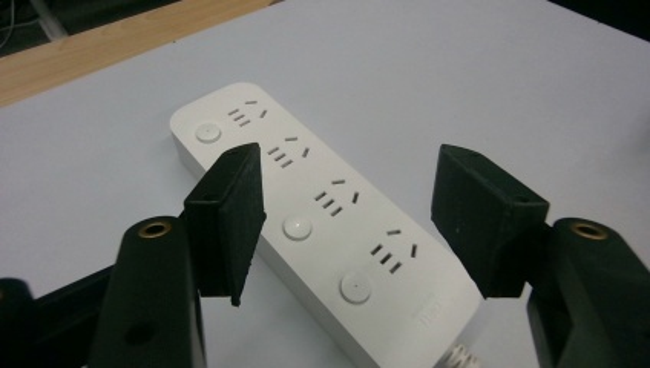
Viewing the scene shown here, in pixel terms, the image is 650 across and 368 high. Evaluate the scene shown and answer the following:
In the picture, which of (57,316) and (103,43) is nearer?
(57,316)

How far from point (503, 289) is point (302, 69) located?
0.26 metres

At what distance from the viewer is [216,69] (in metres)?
0.29

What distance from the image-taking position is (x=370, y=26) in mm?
357

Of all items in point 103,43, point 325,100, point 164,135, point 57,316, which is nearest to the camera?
point 57,316

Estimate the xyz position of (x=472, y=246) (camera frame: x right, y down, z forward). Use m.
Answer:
(0.040, 0.017, 0.087)

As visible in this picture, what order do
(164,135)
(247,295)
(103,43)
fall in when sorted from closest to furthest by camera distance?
(247,295), (164,135), (103,43)

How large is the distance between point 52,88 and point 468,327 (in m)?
0.37

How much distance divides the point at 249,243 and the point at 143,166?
0.554 ft

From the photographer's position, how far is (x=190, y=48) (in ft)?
1.00

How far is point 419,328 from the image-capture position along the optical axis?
0.485 feet

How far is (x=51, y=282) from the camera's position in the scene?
6.95 inches

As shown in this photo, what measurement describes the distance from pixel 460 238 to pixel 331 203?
0.318 ft

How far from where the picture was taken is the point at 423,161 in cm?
24.8

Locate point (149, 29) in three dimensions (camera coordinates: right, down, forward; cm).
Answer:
(-18.4, -16.2, 34.8)

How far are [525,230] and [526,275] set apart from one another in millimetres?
13

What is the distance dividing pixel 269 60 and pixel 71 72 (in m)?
0.18

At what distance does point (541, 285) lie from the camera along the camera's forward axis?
0.07 m

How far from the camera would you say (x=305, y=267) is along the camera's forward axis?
0.16 m

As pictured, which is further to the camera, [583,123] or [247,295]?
[583,123]

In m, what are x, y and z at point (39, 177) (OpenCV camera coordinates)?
(-0.185, -0.004, 0.214)

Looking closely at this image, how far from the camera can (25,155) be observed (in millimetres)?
222

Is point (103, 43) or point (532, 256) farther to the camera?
point (103, 43)
